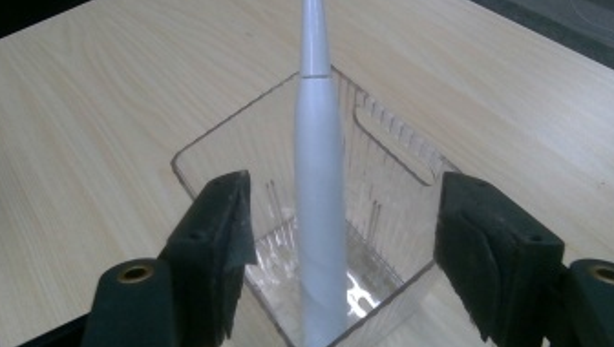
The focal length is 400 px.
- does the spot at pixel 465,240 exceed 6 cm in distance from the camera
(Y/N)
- Y
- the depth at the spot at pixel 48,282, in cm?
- Around 26.3 cm
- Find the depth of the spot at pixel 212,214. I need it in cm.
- Around 8.0 cm
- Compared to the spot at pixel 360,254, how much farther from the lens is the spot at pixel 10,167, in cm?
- Around 6.2 cm
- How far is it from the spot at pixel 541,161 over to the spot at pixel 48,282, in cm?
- Around 36.1 cm
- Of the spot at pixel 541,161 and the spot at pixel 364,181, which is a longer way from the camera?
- The spot at pixel 541,161
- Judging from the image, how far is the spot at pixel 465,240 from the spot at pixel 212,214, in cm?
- Around 5.3 cm
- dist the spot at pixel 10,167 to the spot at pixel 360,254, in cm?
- Around 29.0 cm
